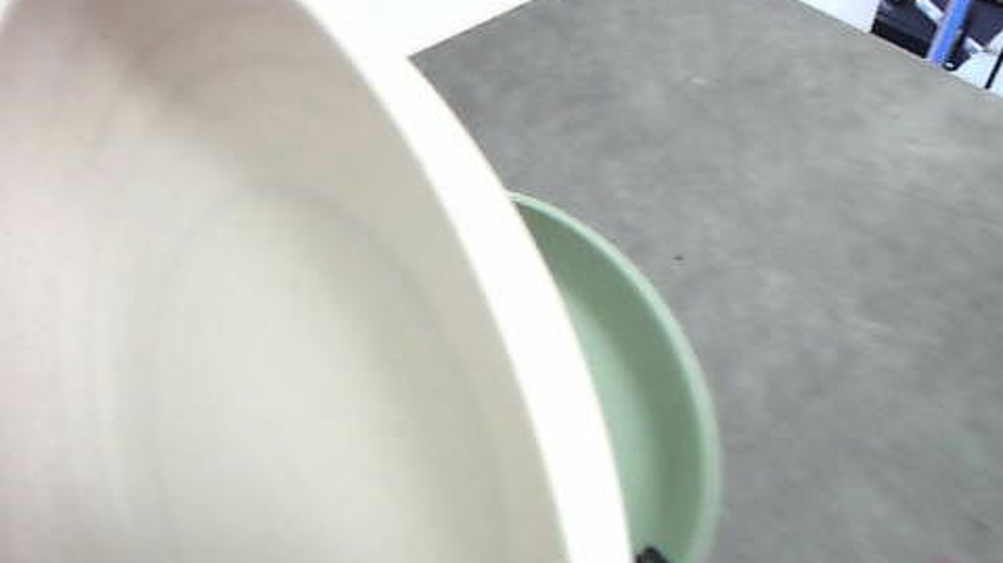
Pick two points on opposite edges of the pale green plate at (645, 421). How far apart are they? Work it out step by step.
Real span ≈ 13.0 cm
Opposite edges: (587, 227), (703, 560)
Span in the image = sqrt((703 - 587)^2 + (560 - 227)^2) = 353 px
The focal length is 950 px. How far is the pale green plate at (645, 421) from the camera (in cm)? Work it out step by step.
Distance = focal length * real span / span in the image = 950 * 13.0 / 353 = 35.0 cm
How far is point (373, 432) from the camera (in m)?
0.174
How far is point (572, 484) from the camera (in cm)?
10.3
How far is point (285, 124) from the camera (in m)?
0.165
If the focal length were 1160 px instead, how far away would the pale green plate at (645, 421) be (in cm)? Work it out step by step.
Distance = focal length * real span / span in the image = 1160 * 13.0 / 353 = 42.7 cm
